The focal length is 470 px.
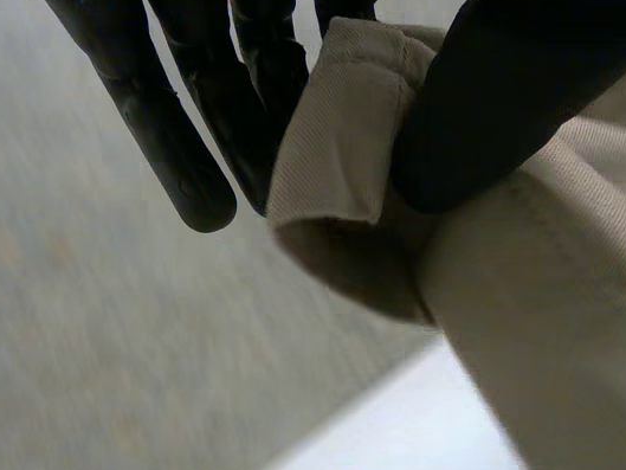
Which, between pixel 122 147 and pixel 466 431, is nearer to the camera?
pixel 466 431

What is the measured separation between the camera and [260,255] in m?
0.67

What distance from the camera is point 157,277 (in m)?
0.63

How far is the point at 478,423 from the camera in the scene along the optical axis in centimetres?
48.4

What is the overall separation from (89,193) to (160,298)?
0.17 meters

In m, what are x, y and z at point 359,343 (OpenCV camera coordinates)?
(0.069, 0.163, 0.698)

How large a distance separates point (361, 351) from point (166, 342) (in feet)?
0.91

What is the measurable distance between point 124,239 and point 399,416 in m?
0.43

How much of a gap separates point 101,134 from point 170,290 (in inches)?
8.99

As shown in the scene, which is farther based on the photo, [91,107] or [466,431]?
[91,107]

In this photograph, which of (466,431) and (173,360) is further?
(173,360)

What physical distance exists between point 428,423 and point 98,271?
1.493 feet

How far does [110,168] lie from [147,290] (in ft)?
0.56

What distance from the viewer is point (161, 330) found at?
63.3 centimetres

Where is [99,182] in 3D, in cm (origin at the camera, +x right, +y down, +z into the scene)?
(-28.1, -6.9, 62.0)

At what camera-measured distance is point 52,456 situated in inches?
23.60

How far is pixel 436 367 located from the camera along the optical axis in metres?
0.65

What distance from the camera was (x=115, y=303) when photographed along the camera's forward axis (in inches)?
24.45

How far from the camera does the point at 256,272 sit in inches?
26.20

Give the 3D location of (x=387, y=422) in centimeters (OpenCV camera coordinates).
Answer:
(9.5, 23.8, 59.3)

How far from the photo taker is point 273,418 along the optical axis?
66.5 cm
